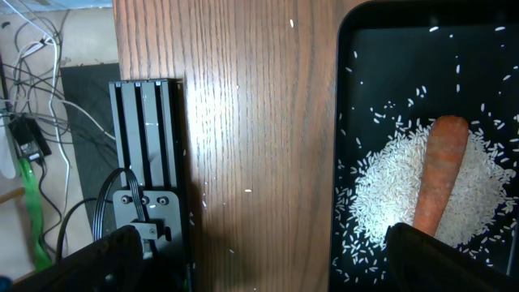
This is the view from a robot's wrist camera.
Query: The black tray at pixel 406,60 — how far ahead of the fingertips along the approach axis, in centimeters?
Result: Roughly 16.5 centimeters.
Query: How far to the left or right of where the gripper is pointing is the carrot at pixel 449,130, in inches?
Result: 6.0 inches right, approximately.
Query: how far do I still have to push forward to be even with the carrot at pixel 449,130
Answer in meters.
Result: 0.124 meters ahead.
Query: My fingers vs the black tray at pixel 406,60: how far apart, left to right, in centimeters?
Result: I'd say 12.6 centimeters right.
